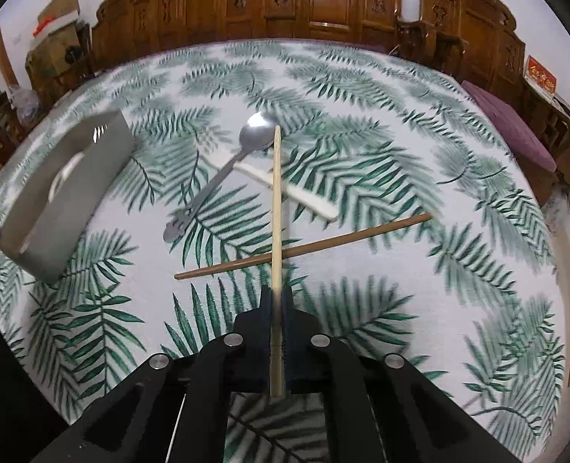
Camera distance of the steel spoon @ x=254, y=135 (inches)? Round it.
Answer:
8
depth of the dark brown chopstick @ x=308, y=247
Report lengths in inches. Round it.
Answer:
6
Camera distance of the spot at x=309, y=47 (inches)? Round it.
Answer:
18
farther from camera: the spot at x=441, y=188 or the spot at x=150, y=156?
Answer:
spot at x=150, y=156
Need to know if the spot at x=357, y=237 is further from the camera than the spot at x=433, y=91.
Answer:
No.
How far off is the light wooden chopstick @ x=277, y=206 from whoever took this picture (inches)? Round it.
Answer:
7
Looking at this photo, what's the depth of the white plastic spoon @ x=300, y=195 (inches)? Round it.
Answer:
7
